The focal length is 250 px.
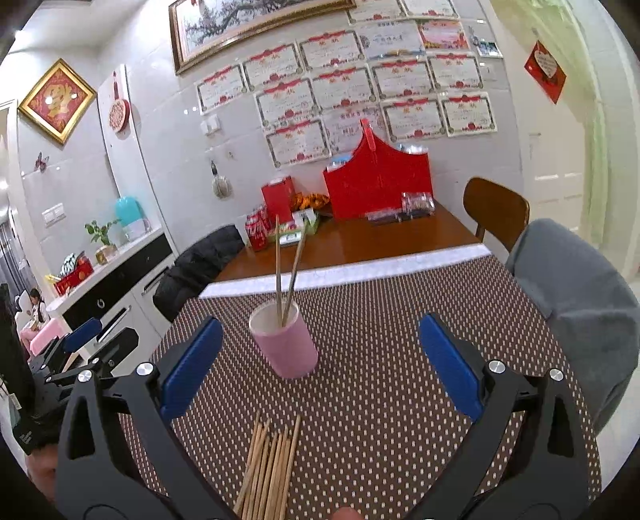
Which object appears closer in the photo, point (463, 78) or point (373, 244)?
point (373, 244)

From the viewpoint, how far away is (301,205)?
41.52 inches

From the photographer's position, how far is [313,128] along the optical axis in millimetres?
1016

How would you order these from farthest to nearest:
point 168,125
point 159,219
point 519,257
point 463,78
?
point 159,219, point 168,125, point 463,78, point 519,257

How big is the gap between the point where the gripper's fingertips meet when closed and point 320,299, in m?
0.42

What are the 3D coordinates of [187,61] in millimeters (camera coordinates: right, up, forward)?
(-705, 978, 881)

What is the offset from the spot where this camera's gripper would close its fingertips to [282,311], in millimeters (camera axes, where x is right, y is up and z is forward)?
(-61, -65, 247)

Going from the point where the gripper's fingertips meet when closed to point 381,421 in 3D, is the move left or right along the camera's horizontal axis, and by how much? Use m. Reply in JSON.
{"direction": "right", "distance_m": 0.078}

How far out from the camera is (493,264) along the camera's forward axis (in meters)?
0.46

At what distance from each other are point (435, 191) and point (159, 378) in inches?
47.20

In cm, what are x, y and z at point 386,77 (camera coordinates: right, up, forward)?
(28.6, 73.6, 86.6)

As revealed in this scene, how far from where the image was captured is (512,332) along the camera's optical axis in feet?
0.96

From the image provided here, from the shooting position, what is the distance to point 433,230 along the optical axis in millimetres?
700

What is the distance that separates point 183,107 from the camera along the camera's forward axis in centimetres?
101.7

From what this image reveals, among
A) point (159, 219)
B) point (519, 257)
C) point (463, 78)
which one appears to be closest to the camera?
point (519, 257)

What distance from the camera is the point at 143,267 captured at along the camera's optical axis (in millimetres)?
1141

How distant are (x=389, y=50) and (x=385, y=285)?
1002 mm

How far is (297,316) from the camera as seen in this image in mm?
341

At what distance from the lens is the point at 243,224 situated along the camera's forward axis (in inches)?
50.28

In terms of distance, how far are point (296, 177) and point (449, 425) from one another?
1099mm

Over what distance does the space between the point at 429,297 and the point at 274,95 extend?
103.7 cm

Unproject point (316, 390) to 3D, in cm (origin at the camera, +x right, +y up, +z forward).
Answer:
(-0.7, -21.8, 33.0)

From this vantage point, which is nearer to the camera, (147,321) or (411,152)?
(411,152)

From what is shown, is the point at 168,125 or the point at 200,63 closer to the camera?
the point at 200,63

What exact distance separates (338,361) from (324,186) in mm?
888

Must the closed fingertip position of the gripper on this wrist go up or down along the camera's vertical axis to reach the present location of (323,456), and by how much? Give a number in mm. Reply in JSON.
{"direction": "down", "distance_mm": 227}

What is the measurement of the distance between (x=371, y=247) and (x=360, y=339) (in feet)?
1.15
